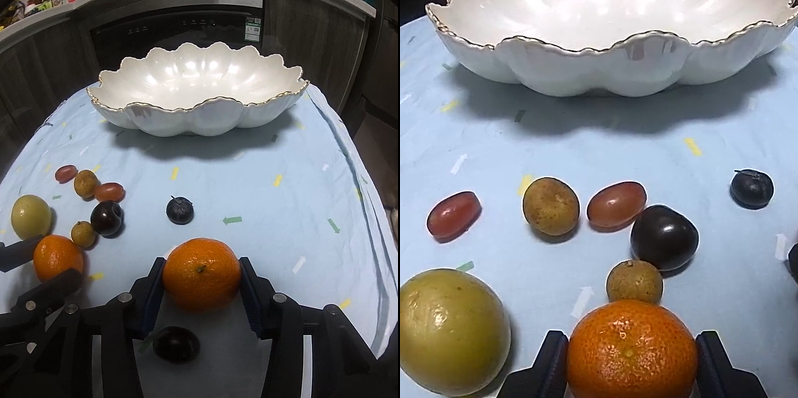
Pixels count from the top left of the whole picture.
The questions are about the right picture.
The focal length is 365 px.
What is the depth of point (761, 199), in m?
0.17
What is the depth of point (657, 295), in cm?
14.0
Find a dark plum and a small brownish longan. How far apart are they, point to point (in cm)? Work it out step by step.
Dark plum: pixel (664, 238), depth ≈ 14.7 cm
Small brownish longan: pixel (634, 282), depth ≈ 13.6 cm
Gap across the image ≈ 2.0 cm
Depth gap = 14.7 - 13.6 = 1.1 cm
Straight-line distance = √(gap across the image² + depth gap²) = √(2.0² + 1.1²) = 2.3 cm
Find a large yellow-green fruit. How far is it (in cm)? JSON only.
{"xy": [449, 330], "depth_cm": 10.5}
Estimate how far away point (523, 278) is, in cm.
15.9
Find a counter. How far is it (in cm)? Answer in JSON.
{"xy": [695, 128], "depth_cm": 21.1}
